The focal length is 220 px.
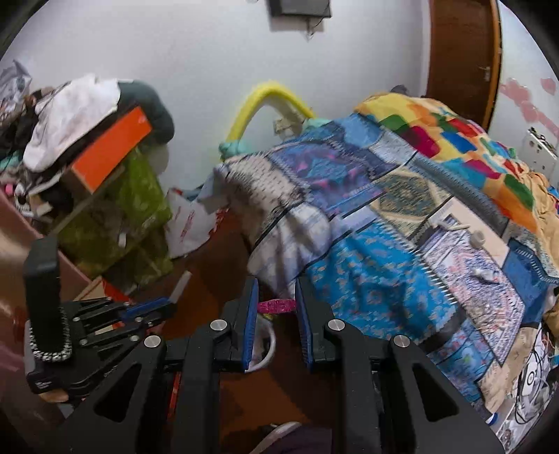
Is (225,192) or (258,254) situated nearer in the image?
(258,254)

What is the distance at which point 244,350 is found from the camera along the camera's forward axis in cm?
7.3

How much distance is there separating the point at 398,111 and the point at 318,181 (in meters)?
0.559

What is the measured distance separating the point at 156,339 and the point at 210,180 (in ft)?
1.914

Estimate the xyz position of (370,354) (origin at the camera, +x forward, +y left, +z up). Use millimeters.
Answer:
(63, -35, -45)

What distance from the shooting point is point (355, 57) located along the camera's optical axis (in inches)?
45.26

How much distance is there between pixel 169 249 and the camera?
37.49 inches

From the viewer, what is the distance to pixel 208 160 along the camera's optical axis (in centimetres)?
112.9

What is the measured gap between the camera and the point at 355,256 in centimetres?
36.4

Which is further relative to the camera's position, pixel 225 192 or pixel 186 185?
pixel 186 185

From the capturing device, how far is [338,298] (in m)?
0.361

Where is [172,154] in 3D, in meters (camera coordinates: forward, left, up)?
(0.982, 0.519, 0.398)

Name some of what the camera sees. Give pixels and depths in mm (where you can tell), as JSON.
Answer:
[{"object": "small pink glittery wrapper", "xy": [276, 306]}, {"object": "orange box", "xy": [108, 150], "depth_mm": 398}, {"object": "white plastic bag", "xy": [190, 224], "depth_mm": 936}]

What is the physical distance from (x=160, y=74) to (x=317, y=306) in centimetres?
109.1

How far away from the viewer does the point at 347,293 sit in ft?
1.169

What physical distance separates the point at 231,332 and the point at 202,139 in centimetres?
114.8

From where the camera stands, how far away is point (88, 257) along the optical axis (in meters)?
0.536

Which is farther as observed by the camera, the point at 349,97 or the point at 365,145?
the point at 349,97
